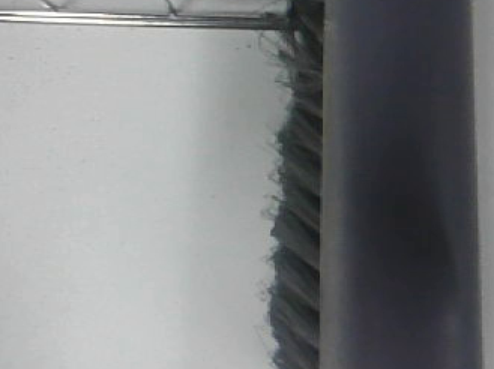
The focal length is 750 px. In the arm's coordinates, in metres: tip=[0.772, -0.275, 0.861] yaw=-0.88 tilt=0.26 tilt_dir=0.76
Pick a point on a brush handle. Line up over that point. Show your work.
Brush handle: pixel (401, 357)
Where the gripper would land: (260, 143)
Gap right in the picture ≈ 0.026 m
Gap up in the picture ≈ -0.022 m
Picture right, in the arm's axes = (cos(yaw), sin(yaw)) = (cos(-0.88), sin(-0.88)) = (0.637, -0.771)
Picture up, in the arm's axes = (-sin(yaw), cos(yaw)) = (0.771, 0.637)
Move = gap right · picture right + gap up · picture up = 0.026 · (0.637, -0.771) + (-0.022) · (0.771, 0.637) = (0.000, -0.034) m
New position = tip + move = (0.772, -0.275) + (0.000, -0.034) = (0.772, -0.309) m
Distance to move = √(0.000² + (-0.034)²) = 0.034 m
Lined up to begin with (within 0.02 m)? 0.034 ≥ 0.02, so no
